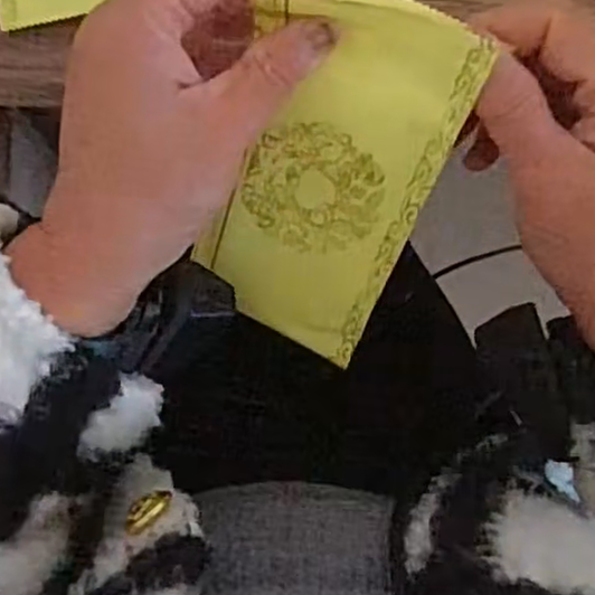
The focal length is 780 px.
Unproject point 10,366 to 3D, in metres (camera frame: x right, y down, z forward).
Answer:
(-0.092, 0.022, 0.252)

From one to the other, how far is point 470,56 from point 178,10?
9.8cm

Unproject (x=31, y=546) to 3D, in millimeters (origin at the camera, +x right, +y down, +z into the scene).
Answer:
(-96, 90, 287)

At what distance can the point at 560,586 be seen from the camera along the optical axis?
248 millimetres

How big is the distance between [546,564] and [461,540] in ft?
0.098

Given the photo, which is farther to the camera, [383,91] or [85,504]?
[85,504]

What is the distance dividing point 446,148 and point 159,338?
5.25 inches

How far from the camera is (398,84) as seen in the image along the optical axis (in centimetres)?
27.4

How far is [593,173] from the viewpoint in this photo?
26.0 centimetres

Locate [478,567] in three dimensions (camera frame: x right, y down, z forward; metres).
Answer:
(0.059, 0.088, 0.259)

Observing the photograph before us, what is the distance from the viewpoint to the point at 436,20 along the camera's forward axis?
259mm

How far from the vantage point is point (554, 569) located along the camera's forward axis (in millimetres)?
257

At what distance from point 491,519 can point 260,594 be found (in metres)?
0.089

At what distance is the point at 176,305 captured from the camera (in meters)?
0.307

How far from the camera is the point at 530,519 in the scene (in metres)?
0.295

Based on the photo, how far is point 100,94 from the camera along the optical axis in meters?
0.252

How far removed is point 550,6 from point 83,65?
156 mm

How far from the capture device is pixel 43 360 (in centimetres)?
25.2

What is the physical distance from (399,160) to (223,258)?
0.095 meters

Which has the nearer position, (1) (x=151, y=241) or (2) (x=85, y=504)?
(1) (x=151, y=241)
